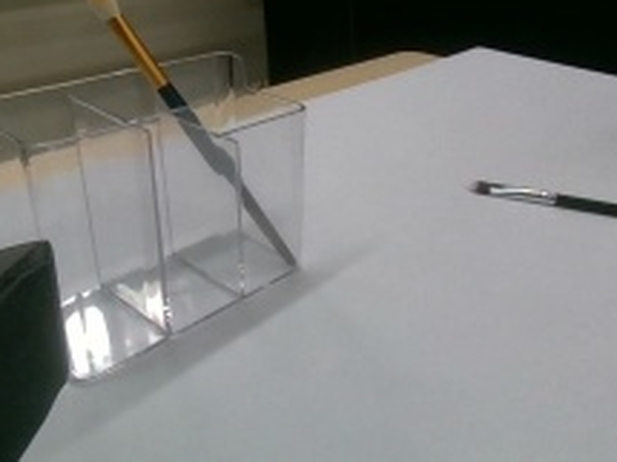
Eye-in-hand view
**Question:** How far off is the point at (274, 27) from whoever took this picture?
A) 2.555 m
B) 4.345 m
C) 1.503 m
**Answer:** C)

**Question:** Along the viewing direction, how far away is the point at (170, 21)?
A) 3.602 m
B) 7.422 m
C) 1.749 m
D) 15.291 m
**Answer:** C)

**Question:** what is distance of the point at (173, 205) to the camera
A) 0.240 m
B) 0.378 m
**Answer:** A)

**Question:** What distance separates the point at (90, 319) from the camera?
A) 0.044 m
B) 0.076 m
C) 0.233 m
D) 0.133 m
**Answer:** C)

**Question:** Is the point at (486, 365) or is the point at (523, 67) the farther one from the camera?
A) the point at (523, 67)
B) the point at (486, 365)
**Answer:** A)

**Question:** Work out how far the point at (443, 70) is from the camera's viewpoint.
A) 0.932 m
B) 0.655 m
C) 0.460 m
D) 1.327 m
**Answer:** B)

